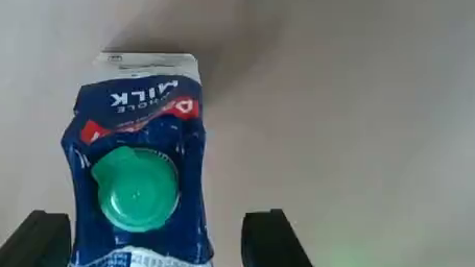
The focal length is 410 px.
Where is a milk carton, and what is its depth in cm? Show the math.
Location: (139, 191)
Edge pixels: (73, 181), (201, 180)
Span in pixels = sqrt((201 - 73)^2 + (181 - 180)^2) = 128 px
True span ≈ 5.1 cm
Distance = focal length * true span / span in pixels = 410 * 5.1 / 128 = 16.3 cm
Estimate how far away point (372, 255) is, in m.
0.419
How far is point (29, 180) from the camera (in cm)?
36.6
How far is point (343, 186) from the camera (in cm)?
38.9
